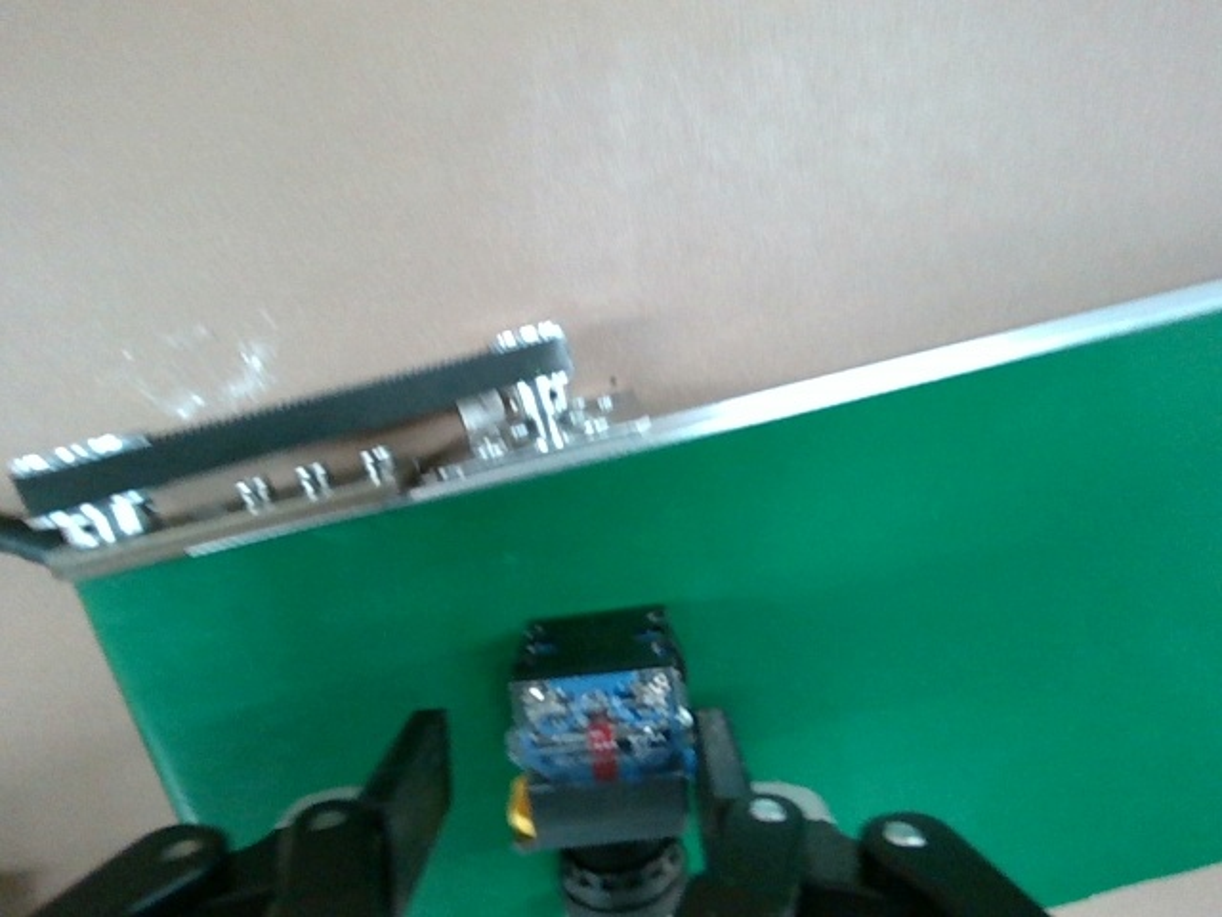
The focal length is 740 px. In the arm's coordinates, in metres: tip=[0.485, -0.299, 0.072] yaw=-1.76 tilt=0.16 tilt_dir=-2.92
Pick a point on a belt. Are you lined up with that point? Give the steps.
Belt: at (915, 614)
Where the gripper would land: (570, 746)
Gap right in the picture ~ 0.081 m
Gap up in the picture ~ 0.024 m
Picture right, in the arm's axes = (cos(yaw), sin(yaw)) = (cos(-1.76), sin(-1.76)) = (-0.188, -0.982)
Picture up, in the arm's axes = (-sin(yaw), cos(yaw)) = (0.982, -0.188)
Move = gap right * picture right + gap up * picture up = 0.081 * (-0.188, -0.982) + 0.024 * (0.982, -0.188) = (0.008, -0.084) m
Target = tip + move = (0.485, -0.299) + (0.008, -0.084) = (0.493, -0.383) m
Distance to move = sqrt(0.008**2 + (-0.084)**2) = 0.084 m
Lined up (within 0.02 m)? 0.084 >= 0.02, so no
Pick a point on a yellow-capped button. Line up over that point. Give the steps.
Yellow-capped button: at (522, 807)
Where the gripper would land: (570, 746)
Gap right in the picture ~ -0.011 m
Gap up in the picture ~ -0.003 m
Picture right, in the arm's axes = (cos(yaw), sin(yaw)) = (cos(-1.76), sin(-1.76)) = (-0.188, -0.982)
Picture up, in the arm's axes = (-sin(yaw), cos(yaw)) = (0.982, -0.188)
Move = gap right * picture right + gap up * picture up = -0.011 * (-0.188, -0.982) + (-0.003) * (0.982, -0.188) = (-0.001, 0.011) m
Target = tip + move = (0.485, -0.299) + (-0.001, 0.011) = (0.484, -0.288) m
Distance to move = sqrt((-0.001)**2 + 0.011**2) = 0.011 m
Lined up before moving (within 0.02 m)? 0.011 < 0.02, so yes
